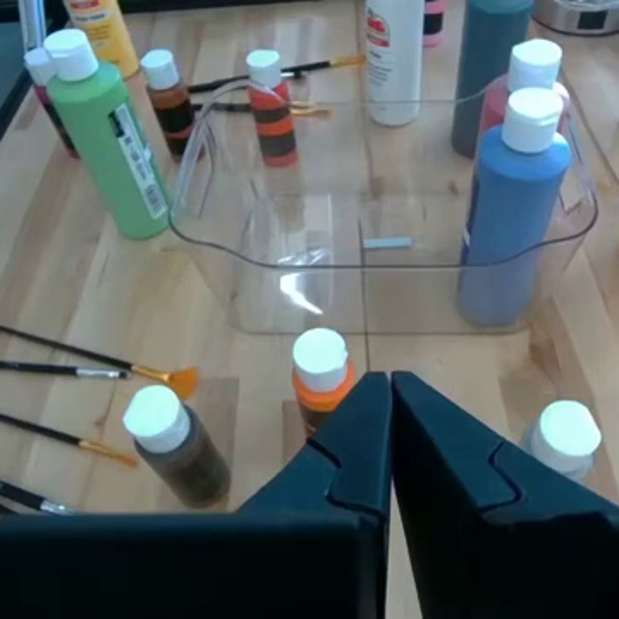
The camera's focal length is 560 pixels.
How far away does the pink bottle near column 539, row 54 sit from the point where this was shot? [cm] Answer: 30.5 centimeters
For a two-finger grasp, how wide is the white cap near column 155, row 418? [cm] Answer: 3.2 centimeters
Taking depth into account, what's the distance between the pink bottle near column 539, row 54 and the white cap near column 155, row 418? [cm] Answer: 27.7 centimeters
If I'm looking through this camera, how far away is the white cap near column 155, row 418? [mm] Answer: 262 millimeters
